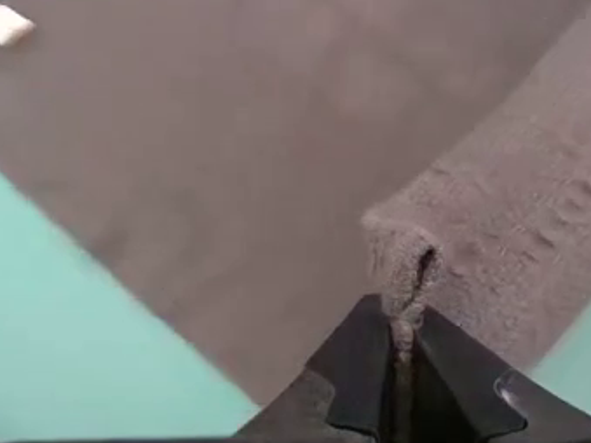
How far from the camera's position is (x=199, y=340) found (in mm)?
325

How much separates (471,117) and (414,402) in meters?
0.326

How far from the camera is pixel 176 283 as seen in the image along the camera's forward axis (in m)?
0.334

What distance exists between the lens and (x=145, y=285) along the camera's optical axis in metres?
0.333

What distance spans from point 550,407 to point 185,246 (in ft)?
0.967

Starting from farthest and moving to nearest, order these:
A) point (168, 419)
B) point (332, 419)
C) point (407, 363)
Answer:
1. point (168, 419)
2. point (407, 363)
3. point (332, 419)

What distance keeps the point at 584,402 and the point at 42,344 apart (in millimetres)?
324

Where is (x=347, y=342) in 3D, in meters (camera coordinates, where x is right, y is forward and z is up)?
(0.008, 0.083, -0.018)

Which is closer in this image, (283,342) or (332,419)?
(332,419)

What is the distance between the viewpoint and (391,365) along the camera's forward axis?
8.4 cm

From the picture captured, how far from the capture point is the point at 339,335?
86 mm

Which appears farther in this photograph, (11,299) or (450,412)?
(11,299)

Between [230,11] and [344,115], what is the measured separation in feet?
0.353

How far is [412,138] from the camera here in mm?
370

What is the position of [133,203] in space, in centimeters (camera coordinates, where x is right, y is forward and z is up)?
(-9.7, 34.9, 1.1)

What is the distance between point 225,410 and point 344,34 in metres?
0.255

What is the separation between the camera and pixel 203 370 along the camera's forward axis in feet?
1.054

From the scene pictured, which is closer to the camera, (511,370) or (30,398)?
(511,370)

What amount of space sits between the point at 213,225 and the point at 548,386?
9.04 inches

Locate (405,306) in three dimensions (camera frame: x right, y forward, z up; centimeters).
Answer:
(1.9, 9.7, -1.5)

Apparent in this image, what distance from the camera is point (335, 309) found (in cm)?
33.3

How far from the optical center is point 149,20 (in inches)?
15.24

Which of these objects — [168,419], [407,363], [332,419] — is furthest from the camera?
[168,419]
